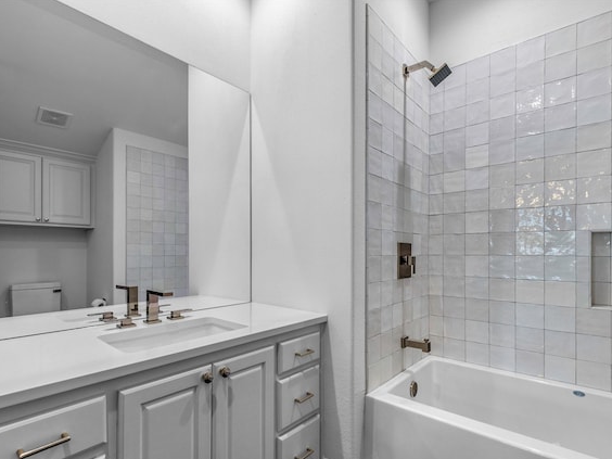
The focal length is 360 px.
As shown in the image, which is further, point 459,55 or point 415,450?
point 459,55

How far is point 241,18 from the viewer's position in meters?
2.07

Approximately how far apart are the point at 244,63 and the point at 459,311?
1918 millimetres

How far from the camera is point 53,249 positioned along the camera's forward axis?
1396 mm

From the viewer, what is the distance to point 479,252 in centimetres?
206

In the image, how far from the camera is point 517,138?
1.94m

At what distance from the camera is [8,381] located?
86 centimetres

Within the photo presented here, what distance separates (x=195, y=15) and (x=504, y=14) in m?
1.69

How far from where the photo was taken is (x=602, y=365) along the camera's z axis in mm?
1678

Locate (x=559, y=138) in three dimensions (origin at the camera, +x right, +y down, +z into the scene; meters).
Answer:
(1.29, -0.46, 1.81)

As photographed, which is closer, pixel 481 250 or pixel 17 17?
pixel 17 17

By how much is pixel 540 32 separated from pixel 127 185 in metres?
2.21

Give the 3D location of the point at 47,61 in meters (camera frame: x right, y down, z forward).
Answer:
(-0.97, -0.63, 1.39)

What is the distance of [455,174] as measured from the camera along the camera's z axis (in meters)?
2.17

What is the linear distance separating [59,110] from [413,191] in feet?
5.64

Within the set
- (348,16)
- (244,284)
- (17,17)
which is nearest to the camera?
(17,17)

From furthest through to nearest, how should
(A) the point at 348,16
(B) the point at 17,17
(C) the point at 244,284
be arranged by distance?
1. (C) the point at 244,284
2. (A) the point at 348,16
3. (B) the point at 17,17

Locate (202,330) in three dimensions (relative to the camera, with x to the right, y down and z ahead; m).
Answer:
(-0.47, 0.45, 1.65)

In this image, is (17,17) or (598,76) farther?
(598,76)

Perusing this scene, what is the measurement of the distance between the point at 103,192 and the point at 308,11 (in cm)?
128

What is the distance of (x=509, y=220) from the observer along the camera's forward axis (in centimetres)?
196

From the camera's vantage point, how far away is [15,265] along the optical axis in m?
1.31

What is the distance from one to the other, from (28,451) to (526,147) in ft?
7.54
